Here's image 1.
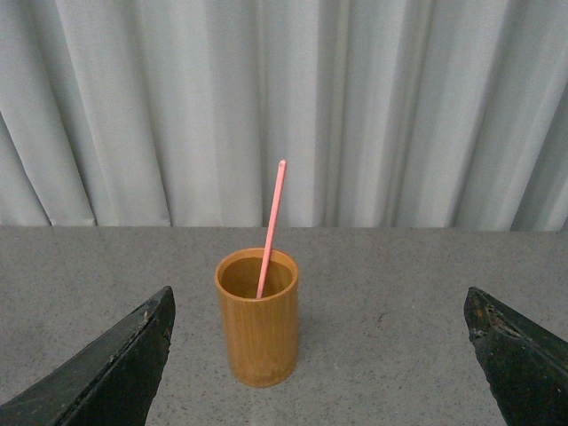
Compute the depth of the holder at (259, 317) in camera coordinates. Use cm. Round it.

It's 32 centimeters away.

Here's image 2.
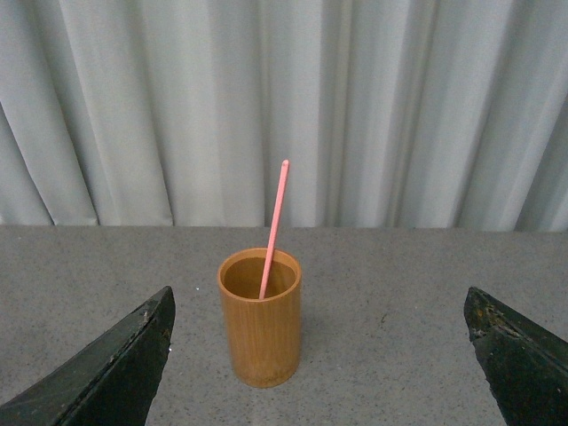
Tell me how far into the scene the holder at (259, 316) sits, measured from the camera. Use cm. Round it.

Maybe 32 centimeters.

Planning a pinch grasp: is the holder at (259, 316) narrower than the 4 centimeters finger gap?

Nope

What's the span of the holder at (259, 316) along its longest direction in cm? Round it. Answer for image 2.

Roughly 15 centimeters.

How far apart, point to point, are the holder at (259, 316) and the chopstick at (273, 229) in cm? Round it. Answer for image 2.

That's roughly 9 centimeters.

